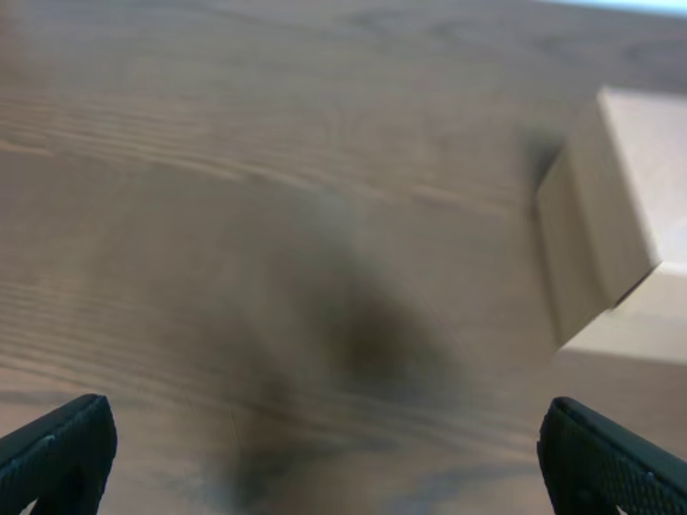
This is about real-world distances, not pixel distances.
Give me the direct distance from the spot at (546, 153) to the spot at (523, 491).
roughly 27.5 cm
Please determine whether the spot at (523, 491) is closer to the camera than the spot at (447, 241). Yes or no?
yes
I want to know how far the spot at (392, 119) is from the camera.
roughly 41.7 cm
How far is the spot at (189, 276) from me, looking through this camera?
roughly 31.4 cm
